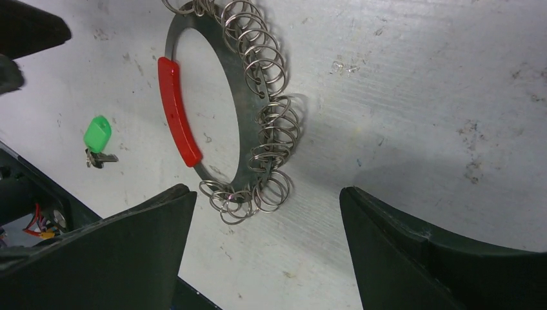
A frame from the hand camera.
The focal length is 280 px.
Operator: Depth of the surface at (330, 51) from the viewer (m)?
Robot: 0.138 meters
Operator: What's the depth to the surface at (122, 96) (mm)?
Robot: 239 millimeters
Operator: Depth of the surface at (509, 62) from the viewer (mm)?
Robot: 106 millimeters
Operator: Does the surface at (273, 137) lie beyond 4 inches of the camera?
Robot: yes
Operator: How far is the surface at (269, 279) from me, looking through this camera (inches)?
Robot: 8.8 inches
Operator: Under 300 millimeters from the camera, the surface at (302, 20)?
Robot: yes
